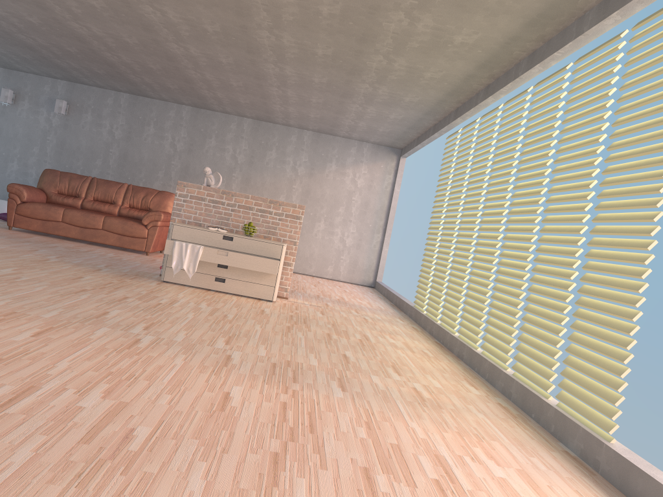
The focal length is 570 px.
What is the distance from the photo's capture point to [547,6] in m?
3.60

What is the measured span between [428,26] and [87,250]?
203 inches

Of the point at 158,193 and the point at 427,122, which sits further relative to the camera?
the point at 158,193

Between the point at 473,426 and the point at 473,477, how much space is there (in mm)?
689

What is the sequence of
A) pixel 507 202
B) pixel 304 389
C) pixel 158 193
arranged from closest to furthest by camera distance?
pixel 304 389 → pixel 507 202 → pixel 158 193

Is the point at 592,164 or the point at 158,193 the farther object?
the point at 158,193

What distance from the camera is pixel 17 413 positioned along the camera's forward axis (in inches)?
78.3

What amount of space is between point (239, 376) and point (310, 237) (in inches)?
279

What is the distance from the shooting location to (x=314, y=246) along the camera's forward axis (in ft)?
32.8

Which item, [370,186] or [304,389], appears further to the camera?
[370,186]

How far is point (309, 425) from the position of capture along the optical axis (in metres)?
2.44

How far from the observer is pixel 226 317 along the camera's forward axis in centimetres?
457

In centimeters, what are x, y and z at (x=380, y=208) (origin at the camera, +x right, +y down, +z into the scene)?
(85, -71, 1004)

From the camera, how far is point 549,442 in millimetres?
2872

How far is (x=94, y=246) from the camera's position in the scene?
26.3 feet

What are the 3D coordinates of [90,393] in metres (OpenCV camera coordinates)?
(-0.98, 0.59, 2.32)

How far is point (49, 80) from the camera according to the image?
379 inches

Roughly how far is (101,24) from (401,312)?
15.4 ft

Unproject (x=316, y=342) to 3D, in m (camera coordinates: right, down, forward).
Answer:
(-0.11, 0.70, 4.28)

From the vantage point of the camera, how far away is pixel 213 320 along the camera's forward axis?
14.2 feet

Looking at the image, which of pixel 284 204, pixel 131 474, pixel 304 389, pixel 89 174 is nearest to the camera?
pixel 131 474

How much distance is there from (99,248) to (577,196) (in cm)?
644

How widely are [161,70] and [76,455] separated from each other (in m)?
6.60
